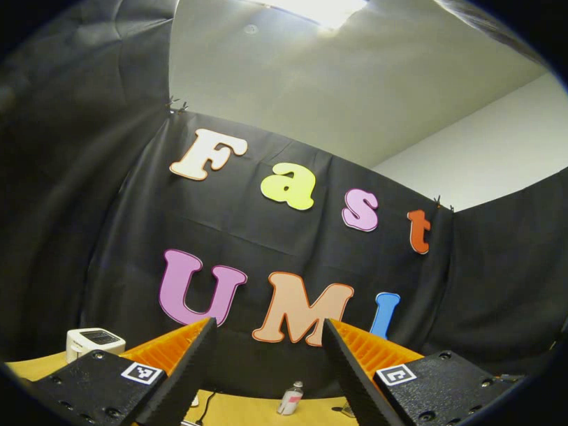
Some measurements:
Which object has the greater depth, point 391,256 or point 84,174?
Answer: Point 391,256.
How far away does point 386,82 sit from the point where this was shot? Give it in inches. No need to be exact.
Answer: 61 inches.
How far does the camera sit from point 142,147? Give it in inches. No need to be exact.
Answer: 31 inches.
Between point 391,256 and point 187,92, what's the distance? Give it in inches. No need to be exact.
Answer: 94 inches.
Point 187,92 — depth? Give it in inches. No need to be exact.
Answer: 72 inches.
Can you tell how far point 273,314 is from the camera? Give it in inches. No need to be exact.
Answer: 28 inches.
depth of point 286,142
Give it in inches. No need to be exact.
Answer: 41 inches.
